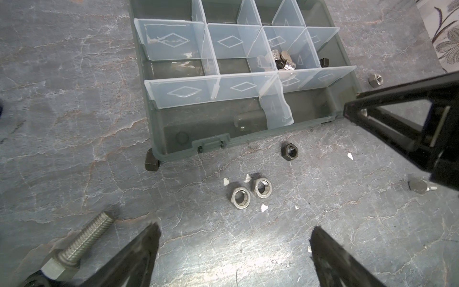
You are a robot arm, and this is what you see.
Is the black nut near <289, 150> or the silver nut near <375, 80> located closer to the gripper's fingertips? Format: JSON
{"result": "black nut"}
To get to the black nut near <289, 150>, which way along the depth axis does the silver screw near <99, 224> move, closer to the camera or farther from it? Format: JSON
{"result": "farther"}
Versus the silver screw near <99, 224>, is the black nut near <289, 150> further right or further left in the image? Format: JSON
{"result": "right"}
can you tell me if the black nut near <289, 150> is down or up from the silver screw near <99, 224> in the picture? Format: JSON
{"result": "up"}
